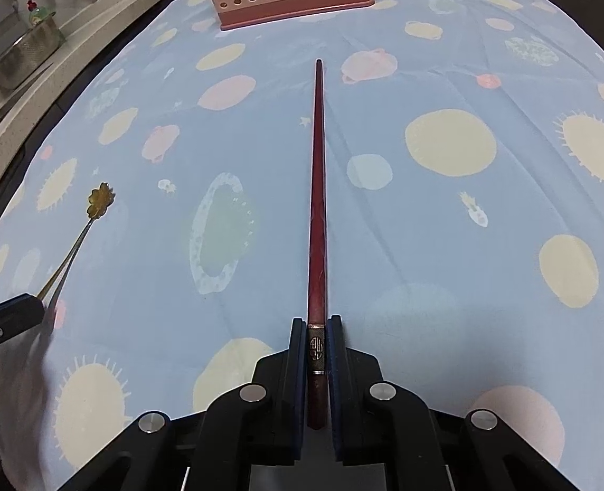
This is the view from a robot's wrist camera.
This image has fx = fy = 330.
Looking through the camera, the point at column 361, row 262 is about 13.8 centimeters away.
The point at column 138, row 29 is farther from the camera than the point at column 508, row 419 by 43.6 centimeters.
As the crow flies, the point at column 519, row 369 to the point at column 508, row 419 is 2.0 centimeters.
